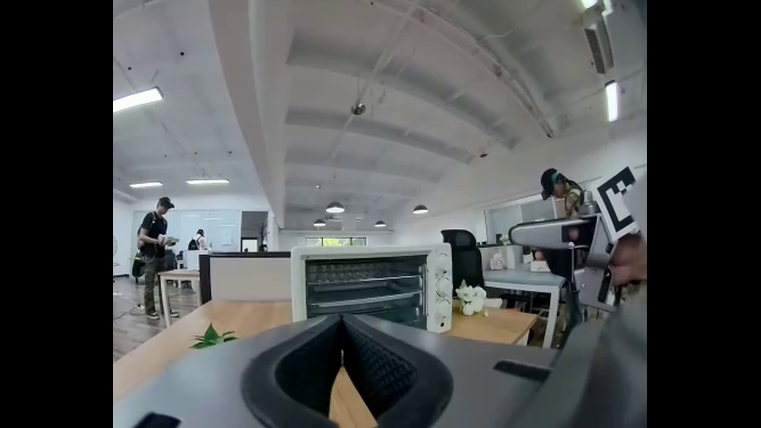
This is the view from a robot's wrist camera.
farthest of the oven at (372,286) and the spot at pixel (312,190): The spot at pixel (312,190).
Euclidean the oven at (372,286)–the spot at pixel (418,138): 4.3 meters.
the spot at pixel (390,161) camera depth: 4.8 meters.
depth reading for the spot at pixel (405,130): 3.7 meters.
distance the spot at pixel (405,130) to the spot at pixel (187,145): 5.0 meters.
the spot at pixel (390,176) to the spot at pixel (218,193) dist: 5.1 meters.
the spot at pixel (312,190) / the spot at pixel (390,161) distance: 2.6 meters.
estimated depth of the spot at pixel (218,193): 3.5 meters.
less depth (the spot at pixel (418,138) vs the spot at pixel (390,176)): The spot at pixel (418,138).
